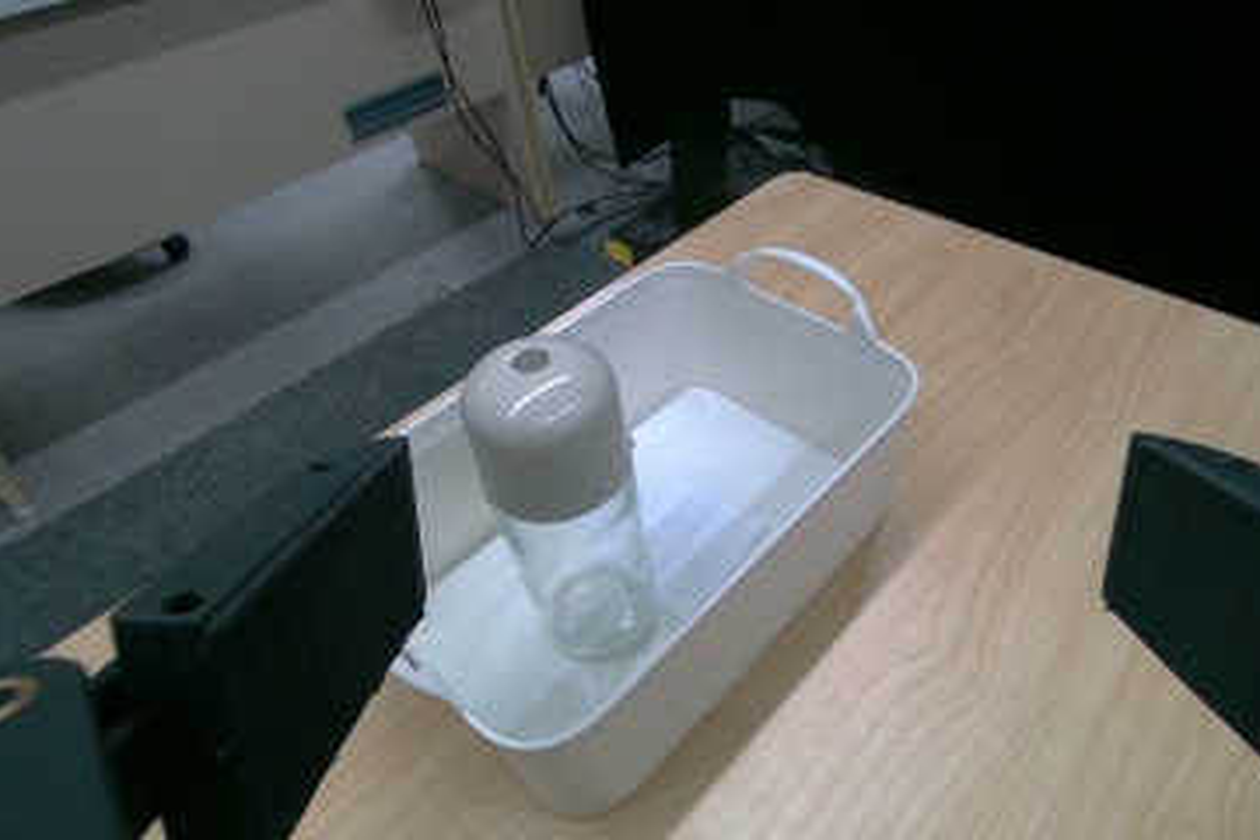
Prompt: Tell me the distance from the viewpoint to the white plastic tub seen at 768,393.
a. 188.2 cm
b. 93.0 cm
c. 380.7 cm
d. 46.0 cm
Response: d

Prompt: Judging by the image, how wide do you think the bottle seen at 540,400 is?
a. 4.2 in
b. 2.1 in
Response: b

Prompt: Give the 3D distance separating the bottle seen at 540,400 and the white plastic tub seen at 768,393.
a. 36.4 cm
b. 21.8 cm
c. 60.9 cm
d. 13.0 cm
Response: b

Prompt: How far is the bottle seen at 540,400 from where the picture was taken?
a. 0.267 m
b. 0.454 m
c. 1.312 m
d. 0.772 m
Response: a

